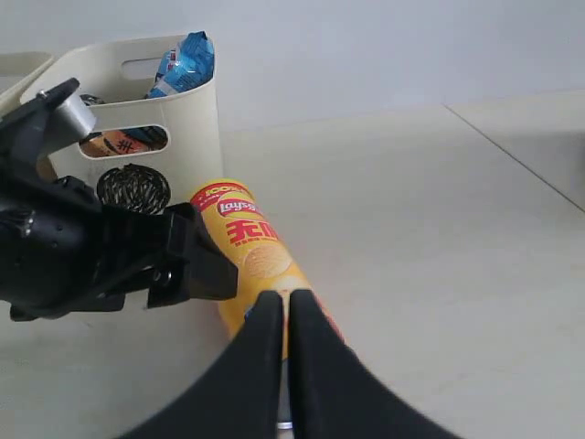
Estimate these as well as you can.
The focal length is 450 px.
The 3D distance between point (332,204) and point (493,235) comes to 164 millimeters.
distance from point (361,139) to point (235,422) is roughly 599 millimeters
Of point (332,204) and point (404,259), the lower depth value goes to point (404,259).
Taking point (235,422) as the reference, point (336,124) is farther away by 627 millimeters.
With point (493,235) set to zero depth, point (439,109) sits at 276 millimeters.
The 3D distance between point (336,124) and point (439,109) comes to 167 millimeters.
